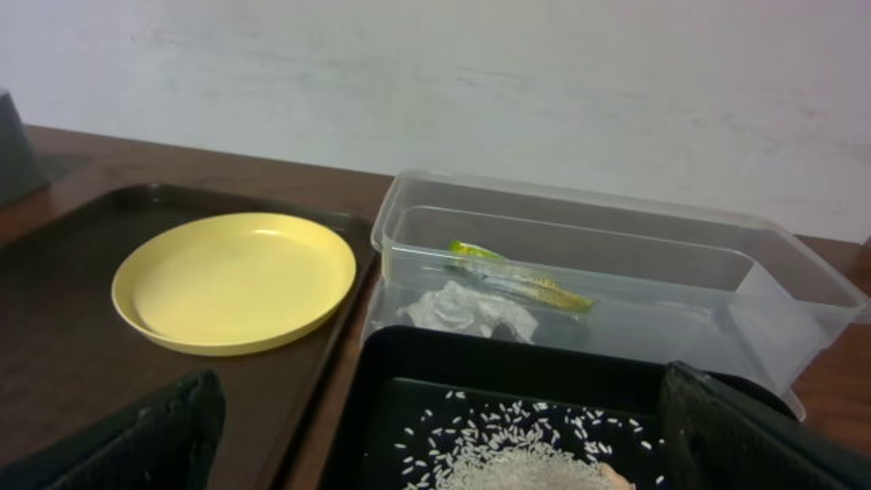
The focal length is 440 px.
(1) What distance along the pointing axis separates the jaws from the yellow plate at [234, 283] in mm?
Solution: 254 mm.
(2) How far apart sideways are the gripper tips and the black tray at [83, 366], and in what direction in mm?
Solution: 232 mm to the left.
(3) Would lining up on the yellow plate mean heading right?
Solution: Nope.
(4) In the direction the gripper is pointing, how far off is the black tray at [83, 366] in mm?
Solution: 156 mm.
